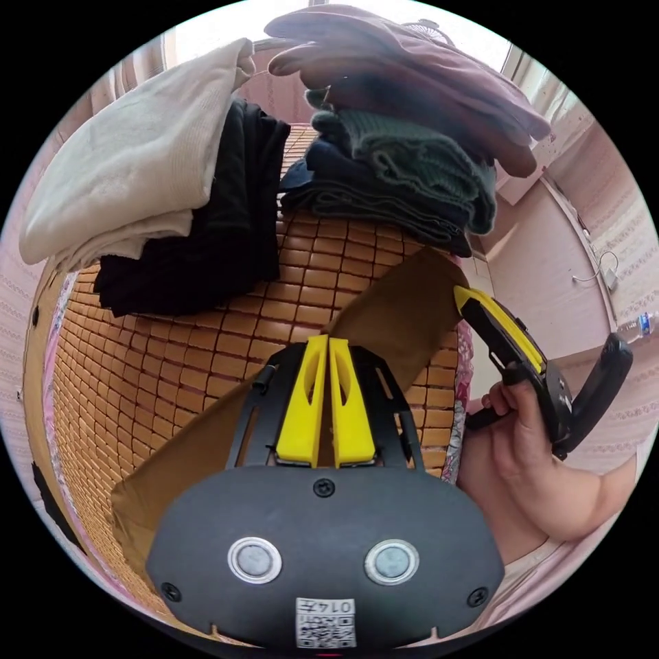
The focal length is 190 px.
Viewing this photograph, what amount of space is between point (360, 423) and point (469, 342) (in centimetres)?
22.7

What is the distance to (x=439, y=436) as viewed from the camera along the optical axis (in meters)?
0.174

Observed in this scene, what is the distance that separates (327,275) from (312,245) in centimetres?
5.0

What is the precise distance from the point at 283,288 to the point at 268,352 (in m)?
0.074

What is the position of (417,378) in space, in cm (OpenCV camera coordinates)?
(8.9, 4.4, 18.9)

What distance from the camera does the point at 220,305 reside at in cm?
19.9

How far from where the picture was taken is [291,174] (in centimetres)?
19.7

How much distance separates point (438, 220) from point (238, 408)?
1.012 ft

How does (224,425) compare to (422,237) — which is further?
(422,237)

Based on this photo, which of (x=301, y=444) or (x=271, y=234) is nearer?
(x=301, y=444)

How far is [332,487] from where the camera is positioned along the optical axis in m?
0.046

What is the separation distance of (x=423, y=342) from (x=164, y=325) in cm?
31.3

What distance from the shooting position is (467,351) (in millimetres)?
212

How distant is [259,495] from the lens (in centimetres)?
4.1

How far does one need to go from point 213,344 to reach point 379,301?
0.187 m

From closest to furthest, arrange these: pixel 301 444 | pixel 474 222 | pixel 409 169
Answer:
pixel 301 444 < pixel 409 169 < pixel 474 222

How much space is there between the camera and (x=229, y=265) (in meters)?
0.165

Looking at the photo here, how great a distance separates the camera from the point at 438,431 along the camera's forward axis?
17.5 cm

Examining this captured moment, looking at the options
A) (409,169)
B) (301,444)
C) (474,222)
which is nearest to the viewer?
(301,444)

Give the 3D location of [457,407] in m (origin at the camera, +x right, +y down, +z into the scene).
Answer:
(0.143, 0.081, 0.187)

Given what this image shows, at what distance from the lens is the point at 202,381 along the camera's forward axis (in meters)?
0.176

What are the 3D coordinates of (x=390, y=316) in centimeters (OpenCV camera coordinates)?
(6.2, -2.2, 20.1)

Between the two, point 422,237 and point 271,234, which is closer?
point 271,234
